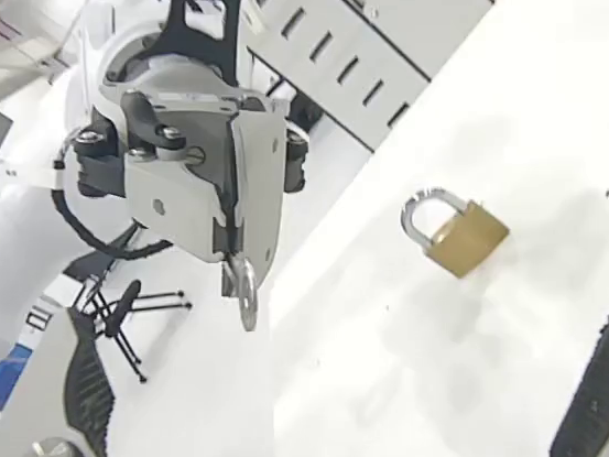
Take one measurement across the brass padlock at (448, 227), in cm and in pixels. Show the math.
Actual size ≈ 4.1 cm
Edges: (425, 251), (474, 201)
Apparent size = √((474 - 425)² + (251 - 201)²) = 70 px
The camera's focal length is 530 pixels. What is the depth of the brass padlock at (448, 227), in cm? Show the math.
Distance = focal length · actual size / apparent size = 530 · 4.1 / 70 = 31.0 cm
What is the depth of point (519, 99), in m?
0.374
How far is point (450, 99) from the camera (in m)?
0.469
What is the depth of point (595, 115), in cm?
29.8
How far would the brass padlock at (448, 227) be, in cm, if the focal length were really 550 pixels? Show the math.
Distance = focal length · actual size / apparent size = 550 · 4.1 / 70 = 32.2 cm
